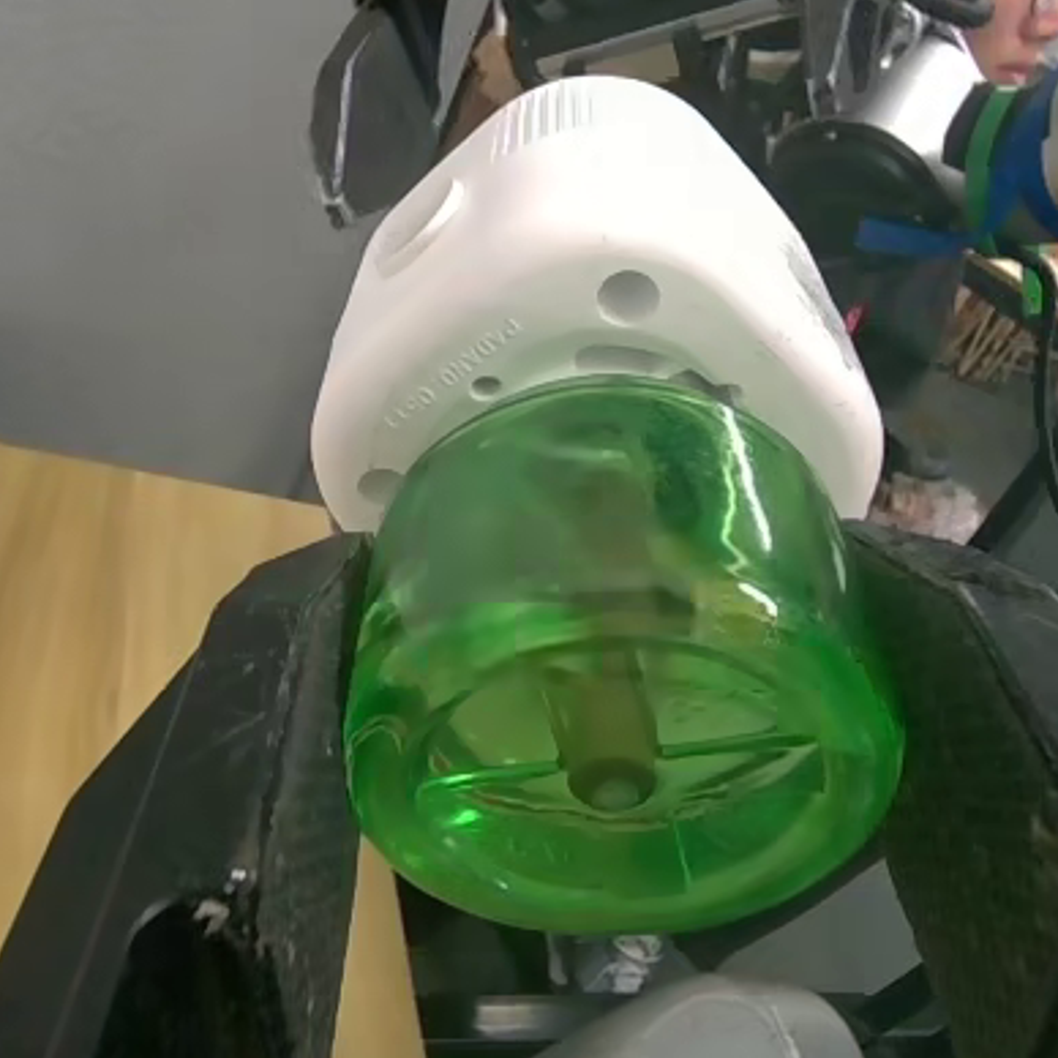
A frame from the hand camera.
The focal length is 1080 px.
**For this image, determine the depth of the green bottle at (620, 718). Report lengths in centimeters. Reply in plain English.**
Roughly 7.9 centimetres from the viewpoint.

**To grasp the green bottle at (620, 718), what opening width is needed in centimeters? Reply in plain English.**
About 4.0 centimetres, judging by the image.

